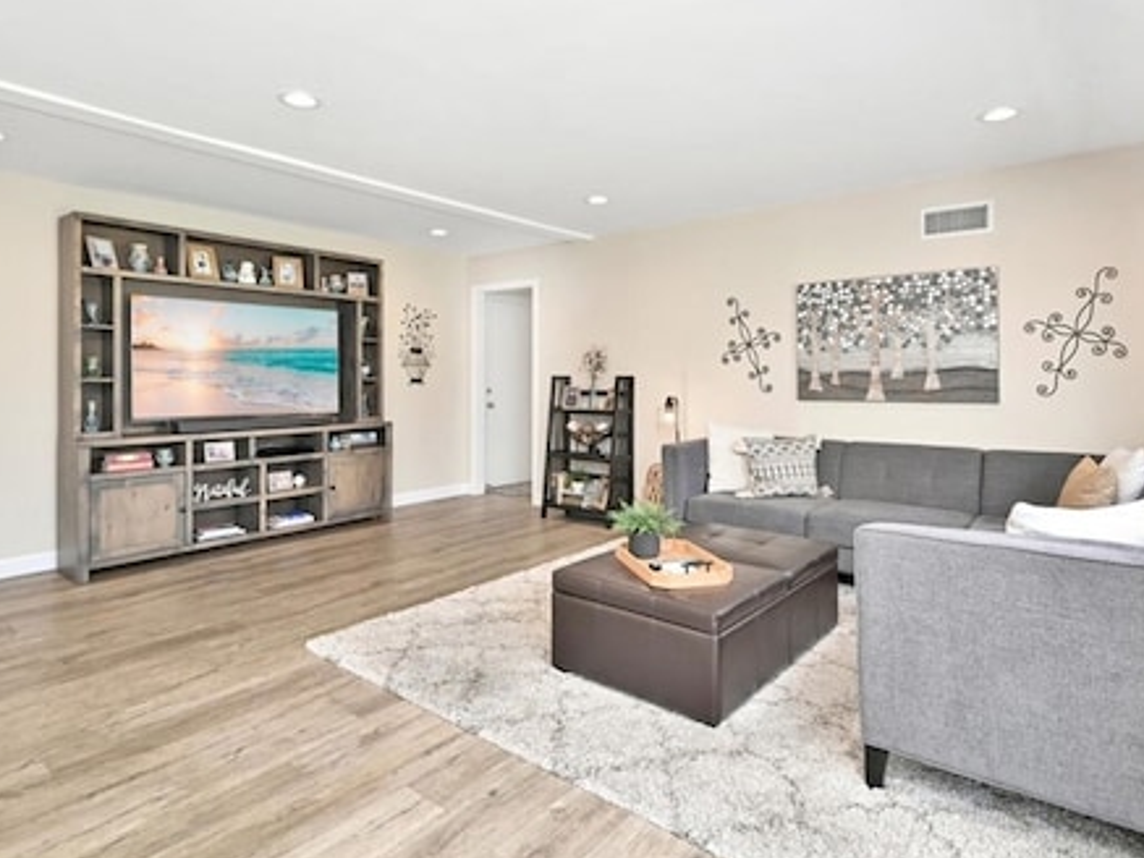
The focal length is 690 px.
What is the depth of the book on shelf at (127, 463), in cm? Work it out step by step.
Edge pixels: (100, 464), (155, 460)
True size ≈ 34.2 cm
Apparent size = √((155 - 100)² + (464 - 460)²) = 55 px
Distance = focal length · true size / apparent size = 690 · 34.2 / 55 = 429.1 cm
